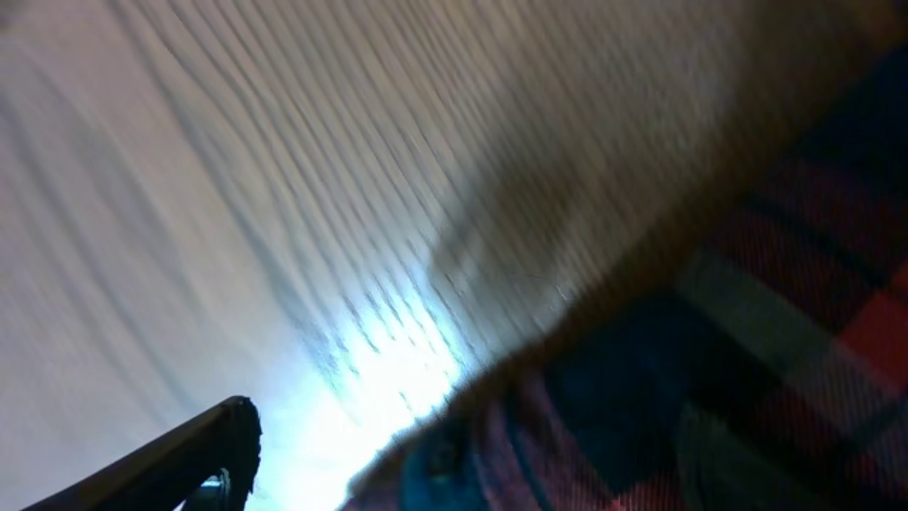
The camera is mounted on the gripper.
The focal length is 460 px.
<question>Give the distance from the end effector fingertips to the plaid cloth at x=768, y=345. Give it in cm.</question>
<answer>6.6 cm</answer>
